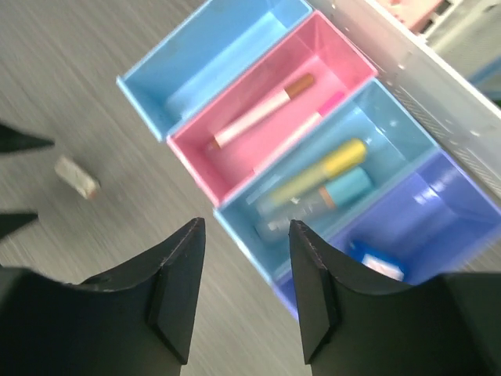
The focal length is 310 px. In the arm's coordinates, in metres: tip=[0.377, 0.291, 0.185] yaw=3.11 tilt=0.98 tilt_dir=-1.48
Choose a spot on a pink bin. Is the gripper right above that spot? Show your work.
Pink bin: pixel (317, 50)
Spot straight below the gripper: (277, 220)
Error right in the picture ≈ 0.041 m
Error up in the picture ≈ 0.170 m
Picture right, in the arm's axes = (cos(yaw), sin(yaw)) = (cos(3.11), sin(3.11)) = (-1.000, 0.032)
Picture up, in the arm's axes = (-sin(yaw), cos(yaw)) = (-0.032, -1.000)
Move = error right × picture right + error up × picture up = 0.041 × (-1.000, 0.032) + 0.170 × (-0.032, -1.000) = (-0.046, -0.169) m
New position = tip + move = (0.377, 0.291) + (-0.046, -0.169) = (0.331, 0.122) m
Distance to move = √((-0.046)² + (-0.169)²) = 0.175 m
Lined up (within 0.02 m)? 0.175 ≥ 0.02, so no
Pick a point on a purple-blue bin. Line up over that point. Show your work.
Purple-blue bin: pixel (435, 221)
Spot straight below the gripper: (277, 220)
Error right in the picture ≈ 0.149 m
Error up in the picture ≈ 0.001 m
Picture right, in the arm's axes = (cos(yaw), sin(yaw)) = (cos(3.11), sin(3.11)) = (-1.000, 0.032)
Picture up, in the arm's axes = (-sin(yaw), cos(yaw)) = (-0.032, -1.000)
Move = error right × picture right + error up × picture up = 0.149 × (-1.000, 0.032) + 0.001 × (-0.032, -1.000) = (-0.149, 0.004) m
New position = tip + move = (0.377, 0.291) + (-0.149, 0.004) = (0.228, 0.295) m
Distance to move = √((-0.149)² + 0.004²) = 0.149 m
Lined up to begin with (within 0.02 m)? 0.149 ≥ 0.02, so no
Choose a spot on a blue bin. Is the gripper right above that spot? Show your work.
Blue bin: pixel (214, 46)
Spot straight below the gripper: (277, 220)
Error right in the picture ≈ -0.064 m
Error up in the picture ≈ 0.180 m
Picture right, in the arm's axes = (cos(yaw), sin(yaw)) = (cos(3.11), sin(3.11)) = (-1.000, 0.032)
Picture up, in the arm's axes = (-sin(yaw), cos(yaw)) = (-0.032, -1.000)
Move = error right × picture right + error up × picture up = -0.064 × (-1.000, 0.032) + 0.180 × (-0.032, -1.000) = (0.058, -0.182) m
New position = tip + move = (0.377, 0.291) + (0.058, -0.182) = (0.435, 0.109) m
Distance to move = √(0.058² + (-0.182)²) = 0.191 m
Lined up (within 0.02 m)? 0.191 ≥ 0.02, so no
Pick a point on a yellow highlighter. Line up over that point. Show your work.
Yellow highlighter: pixel (350, 154)
Spot straight below the gripper: (277, 220)
Error right in the picture ≈ 0.069 m
Error up in the picture ≈ 0.061 m
Picture right, in the arm's axes = (cos(yaw), sin(yaw)) = (cos(3.11), sin(3.11)) = (-1.000, 0.032)
Picture up, in the arm's axes = (-sin(yaw), cos(yaw)) = (-0.032, -1.000)
Move = error right × picture right + error up × picture up = 0.069 × (-1.000, 0.032) + 0.061 × (-0.032, -1.000) = (-0.071, -0.059) m
New position = tip + move = (0.377, 0.291) + (-0.071, -0.059) = (0.306, 0.232) m
Distance to move = √((-0.071)² + (-0.059)²) = 0.092 m
Lined up to begin with (within 0.02 m)? 0.092 ≥ 0.02, so no
